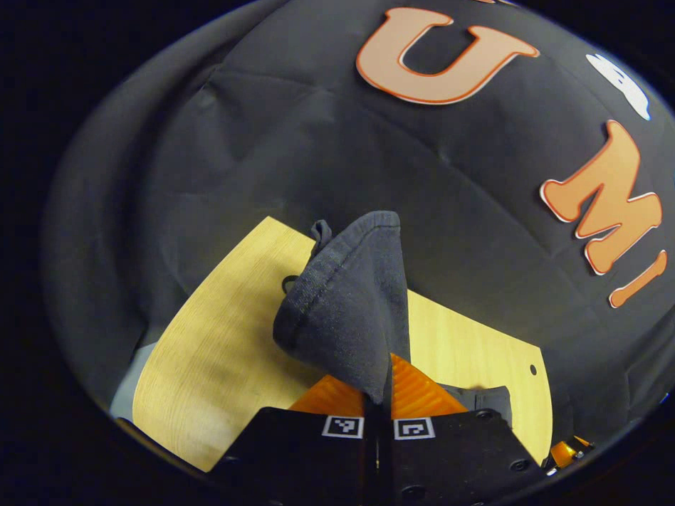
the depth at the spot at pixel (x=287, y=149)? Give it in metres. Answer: About 0.422 metres
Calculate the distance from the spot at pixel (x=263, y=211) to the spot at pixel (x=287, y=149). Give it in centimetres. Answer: About 18.7 centimetres
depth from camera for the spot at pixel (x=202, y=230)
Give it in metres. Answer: About 0.571 metres
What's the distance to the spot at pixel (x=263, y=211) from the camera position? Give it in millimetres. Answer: About 539 millimetres
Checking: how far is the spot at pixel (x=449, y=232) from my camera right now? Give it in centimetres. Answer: About 41.2 centimetres
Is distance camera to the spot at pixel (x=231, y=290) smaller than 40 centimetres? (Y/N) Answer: Y
